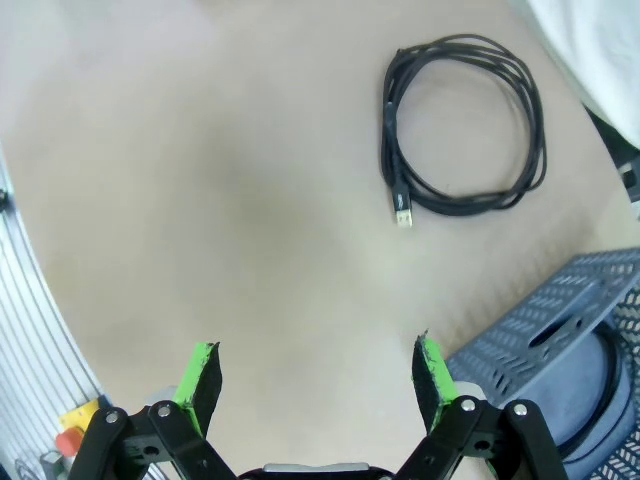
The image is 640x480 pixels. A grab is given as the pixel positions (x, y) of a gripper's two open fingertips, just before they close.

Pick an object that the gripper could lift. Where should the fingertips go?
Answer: [[368, 134], [407, 130]]

